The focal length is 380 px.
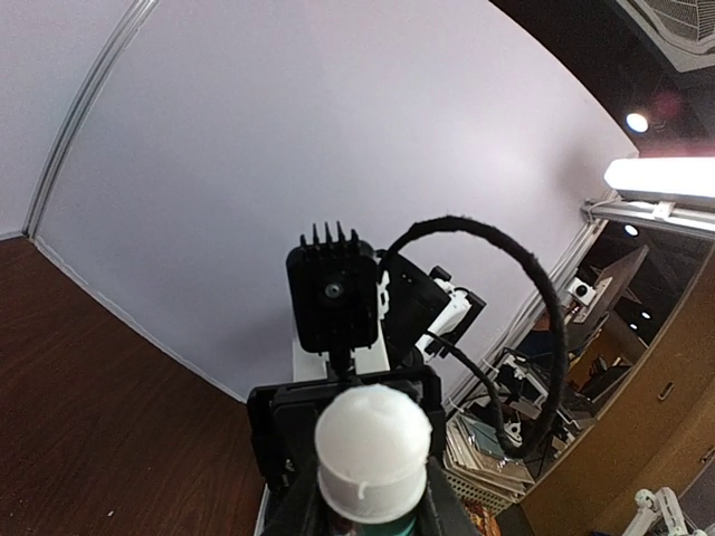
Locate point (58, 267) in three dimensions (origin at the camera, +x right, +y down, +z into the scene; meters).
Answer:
(-0.647, -0.025, 0.606)

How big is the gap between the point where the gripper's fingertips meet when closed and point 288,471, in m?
0.108

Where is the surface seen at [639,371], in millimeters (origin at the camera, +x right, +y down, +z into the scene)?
(1961, 662, 2172)

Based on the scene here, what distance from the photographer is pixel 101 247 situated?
25.98 inches

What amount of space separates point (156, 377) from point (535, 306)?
0.741 m

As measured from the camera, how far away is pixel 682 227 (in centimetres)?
41.2

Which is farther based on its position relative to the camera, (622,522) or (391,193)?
(622,522)

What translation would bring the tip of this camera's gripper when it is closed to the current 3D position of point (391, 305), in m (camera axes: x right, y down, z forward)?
(0.015, -0.035, 0.159)

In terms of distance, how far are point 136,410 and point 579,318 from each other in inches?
32.33

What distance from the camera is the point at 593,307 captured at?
0.619 metres

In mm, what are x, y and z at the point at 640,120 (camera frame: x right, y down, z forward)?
(1872, -1092, 1951)

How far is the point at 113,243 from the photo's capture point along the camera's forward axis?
66.0 centimetres

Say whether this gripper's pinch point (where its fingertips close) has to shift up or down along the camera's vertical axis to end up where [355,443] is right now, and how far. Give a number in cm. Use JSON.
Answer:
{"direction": "up", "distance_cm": 2.5}

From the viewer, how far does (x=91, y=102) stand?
0.578 meters

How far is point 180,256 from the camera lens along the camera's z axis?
675mm

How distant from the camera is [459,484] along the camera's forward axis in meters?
0.726

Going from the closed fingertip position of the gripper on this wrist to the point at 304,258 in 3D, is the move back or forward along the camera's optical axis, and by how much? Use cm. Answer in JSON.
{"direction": "forward", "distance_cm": 5.2}

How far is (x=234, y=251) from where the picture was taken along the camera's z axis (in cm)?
67.8

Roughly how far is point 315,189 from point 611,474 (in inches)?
102.03

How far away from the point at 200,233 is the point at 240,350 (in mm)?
244

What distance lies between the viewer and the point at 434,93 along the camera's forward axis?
0.625 metres

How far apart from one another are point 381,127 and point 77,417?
67.7 cm

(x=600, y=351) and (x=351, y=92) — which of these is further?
(x=600, y=351)

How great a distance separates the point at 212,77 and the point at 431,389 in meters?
0.680

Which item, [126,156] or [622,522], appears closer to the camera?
[126,156]

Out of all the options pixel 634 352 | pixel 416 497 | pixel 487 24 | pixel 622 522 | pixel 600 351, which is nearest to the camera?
pixel 416 497

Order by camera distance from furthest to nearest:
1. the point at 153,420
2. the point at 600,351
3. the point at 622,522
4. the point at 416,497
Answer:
the point at 600,351 > the point at 622,522 > the point at 153,420 > the point at 416,497
